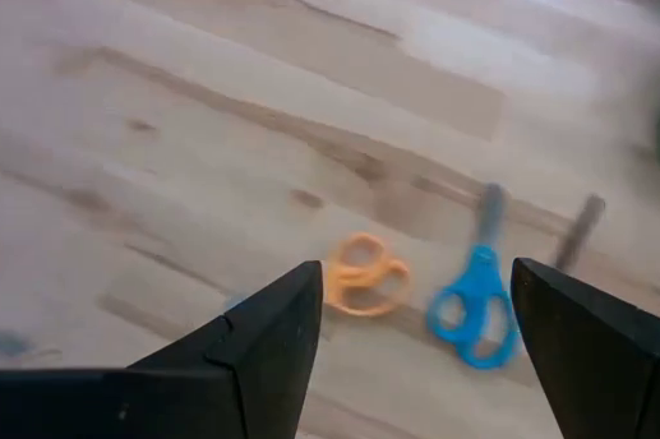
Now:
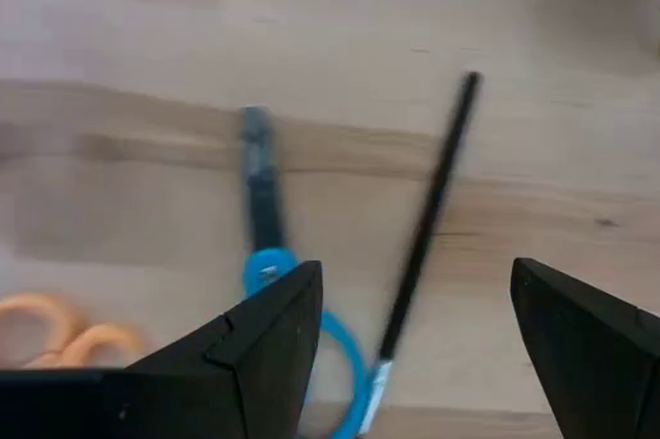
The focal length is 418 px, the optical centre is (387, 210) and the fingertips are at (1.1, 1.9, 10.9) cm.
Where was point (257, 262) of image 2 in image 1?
[479, 250]
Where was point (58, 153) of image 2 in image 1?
[403, 181]
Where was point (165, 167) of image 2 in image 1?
[447, 200]
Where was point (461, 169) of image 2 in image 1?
[587, 242]
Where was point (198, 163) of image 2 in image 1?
[461, 202]
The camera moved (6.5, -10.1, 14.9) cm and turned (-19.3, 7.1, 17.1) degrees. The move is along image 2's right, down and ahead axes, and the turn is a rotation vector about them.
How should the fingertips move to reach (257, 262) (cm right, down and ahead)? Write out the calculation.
Match in image 1: (479, 250)
Lens distortion: small
With the camera's turn undone = (479, 250) rotated by (19.3, -7.1, -17.1) degrees = (415, 88)
Parallax in y = 88 - 262 = -174 px
Pixels from centre = 88 - 210 = -122 px
Depth = (focal length · move down - pixels from centre · move ahead) / parallax = (418 · (-10.1) - (-122) · 14.9) / (-174) = (-4221.8 - (-1817.8)) / (-174) = -2404 / (-174) = 13.8 cm
Right of the camera = (x - centre x) · depth / focal length = (257 - 387) · 13.8 / 418 = -4.3 cm
Down from the camera = (y - centre y) · depth / focal length = (262 - 210) · 13.8 / 418 = 1.7 cm
Offset = (right, down, depth) - fingertips = (-4.3, 1.7, 13.8) - (1.1, 1.9, 10.9) = (-5.4, -0.2, 2.9) cm
Would the fingertips close on that exact spot? no
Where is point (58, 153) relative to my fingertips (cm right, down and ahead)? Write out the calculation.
Match in image 1: (403, 181)
Lens distortion: small
With the camera's turn undone = (403, 181) rotated by (19.3, -7.1, -17.1) degrees = (318, 36)
Parallax in x = 318 - 58 = 260 px
Pixels from centre = 318 - 387 = -69 px
Depth = (focal length · move right - pixels from centre · move ahead) / parallax = (418 · 6.5 - (-69) · 14.9) / 260 = (2717 - (-1028.1)) / 260 = 3745.1 / 260 = 14.4 cm
Right of the camera ≈ -11.5 cm
Down from the camera ≈ -2.0 cm
Offset = (right, down, depth) - fingertips = (-11.5, -2.0, 14.4) - (1.1, 1.9, 10.9) = (-12.6, -3.9, 3.5) cm
Would the fingertips close on that exact spot? no
